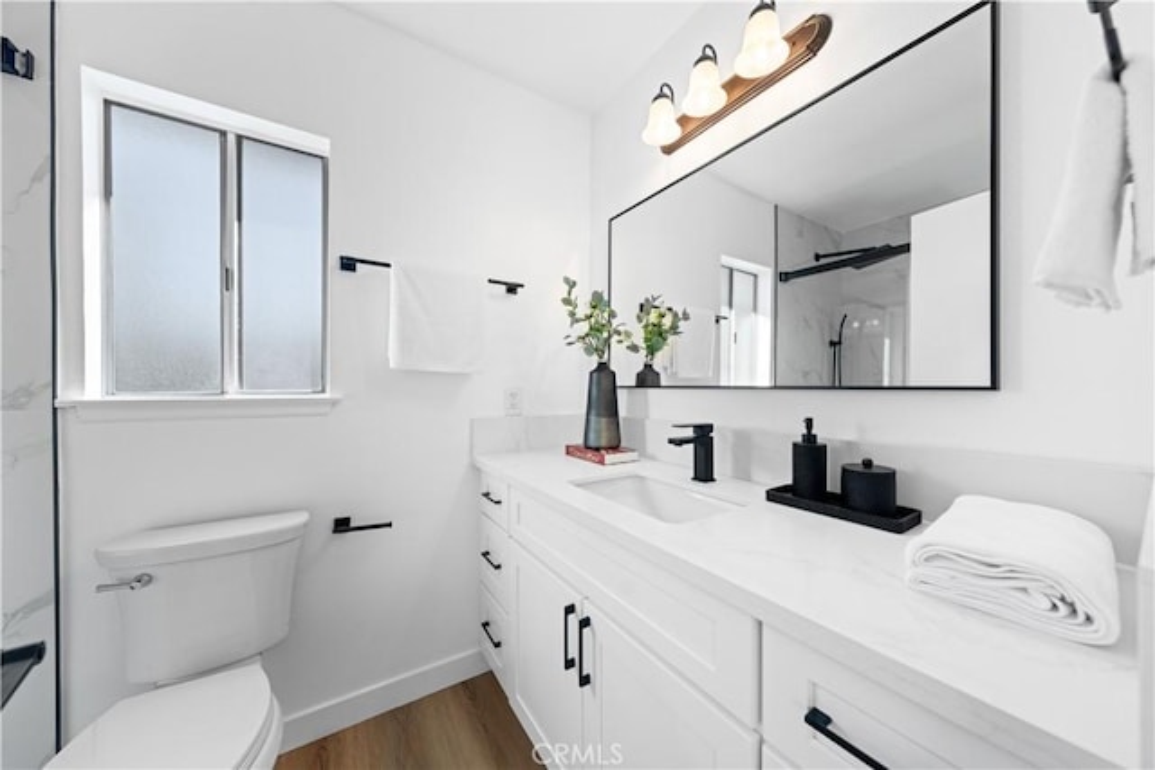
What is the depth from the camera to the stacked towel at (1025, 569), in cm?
57.7
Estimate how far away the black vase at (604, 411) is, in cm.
167.7
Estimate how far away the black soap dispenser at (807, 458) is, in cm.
104.7
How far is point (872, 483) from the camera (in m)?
0.93
